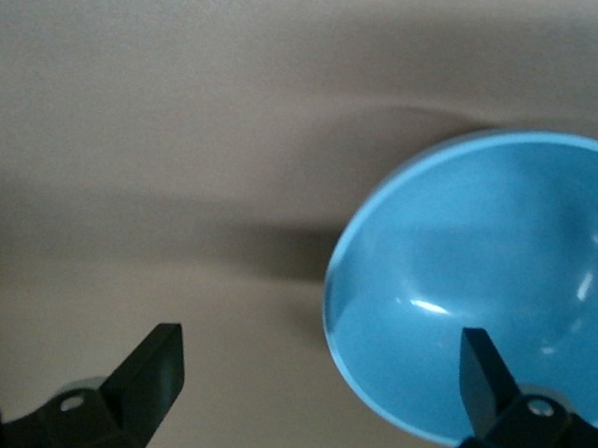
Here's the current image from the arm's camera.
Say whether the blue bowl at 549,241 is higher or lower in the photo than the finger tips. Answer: Higher.
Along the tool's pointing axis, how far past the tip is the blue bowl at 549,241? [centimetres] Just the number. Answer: 4.8
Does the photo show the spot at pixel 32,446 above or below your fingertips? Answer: Below.
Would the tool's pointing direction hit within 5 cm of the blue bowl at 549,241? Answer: No.
